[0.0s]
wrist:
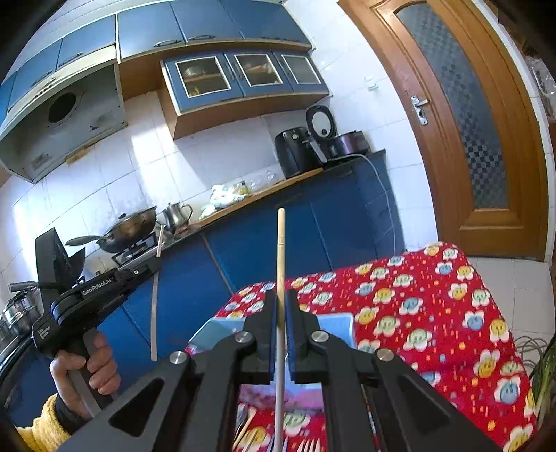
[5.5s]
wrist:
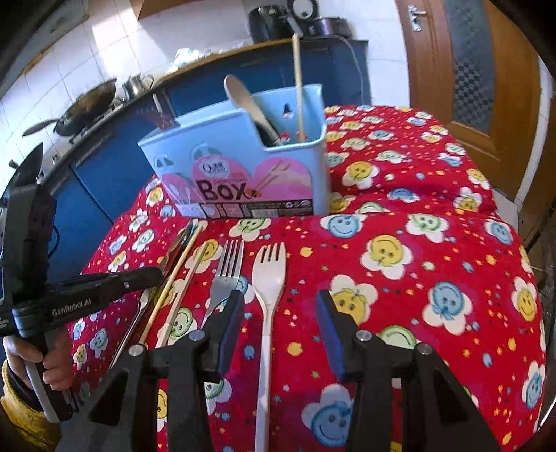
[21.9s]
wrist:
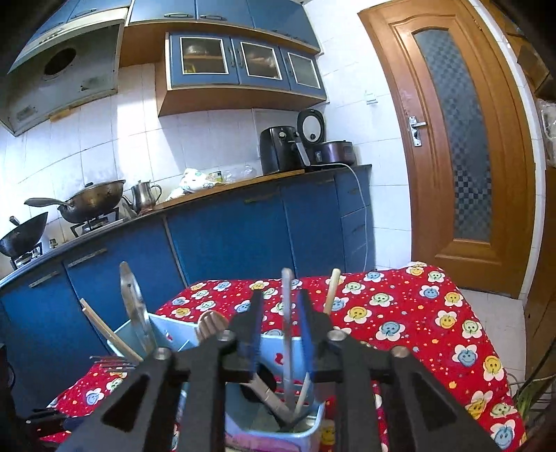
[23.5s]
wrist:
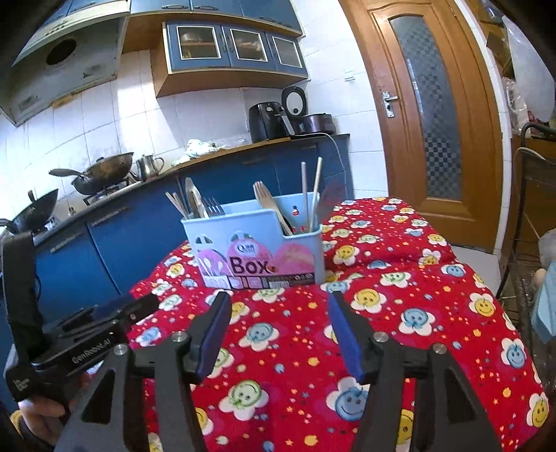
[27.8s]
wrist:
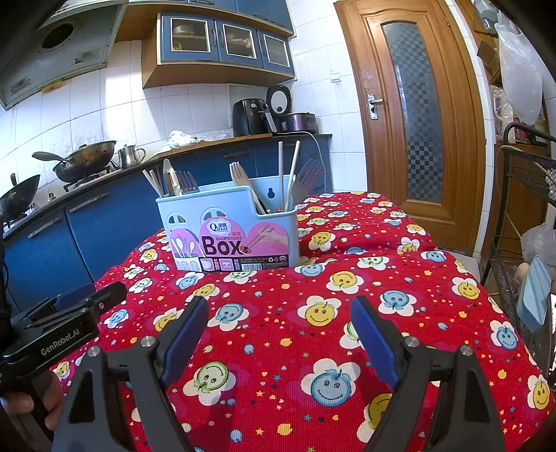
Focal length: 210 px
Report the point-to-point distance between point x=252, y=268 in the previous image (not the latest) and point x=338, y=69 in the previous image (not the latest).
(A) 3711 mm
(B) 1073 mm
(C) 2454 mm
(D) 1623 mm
D
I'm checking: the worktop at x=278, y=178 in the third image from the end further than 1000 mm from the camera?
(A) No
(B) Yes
A
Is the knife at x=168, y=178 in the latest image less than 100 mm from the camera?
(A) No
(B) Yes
A
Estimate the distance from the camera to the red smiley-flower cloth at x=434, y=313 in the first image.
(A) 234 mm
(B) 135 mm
A
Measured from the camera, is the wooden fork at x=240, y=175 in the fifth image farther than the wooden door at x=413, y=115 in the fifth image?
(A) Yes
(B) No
B
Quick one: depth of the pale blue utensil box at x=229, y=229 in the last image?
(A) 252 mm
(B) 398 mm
A
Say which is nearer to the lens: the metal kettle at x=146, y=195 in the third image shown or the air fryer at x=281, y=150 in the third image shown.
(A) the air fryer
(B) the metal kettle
B
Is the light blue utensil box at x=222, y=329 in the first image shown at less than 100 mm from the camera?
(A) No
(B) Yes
A
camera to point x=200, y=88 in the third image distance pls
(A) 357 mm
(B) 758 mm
B
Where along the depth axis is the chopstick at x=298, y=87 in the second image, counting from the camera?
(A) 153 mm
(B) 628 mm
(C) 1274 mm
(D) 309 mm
A
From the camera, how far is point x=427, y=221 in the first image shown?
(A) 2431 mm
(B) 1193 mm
B
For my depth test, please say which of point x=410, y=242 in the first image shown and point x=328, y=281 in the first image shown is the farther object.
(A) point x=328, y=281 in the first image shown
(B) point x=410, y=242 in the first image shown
B
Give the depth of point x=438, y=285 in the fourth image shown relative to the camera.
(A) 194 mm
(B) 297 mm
A
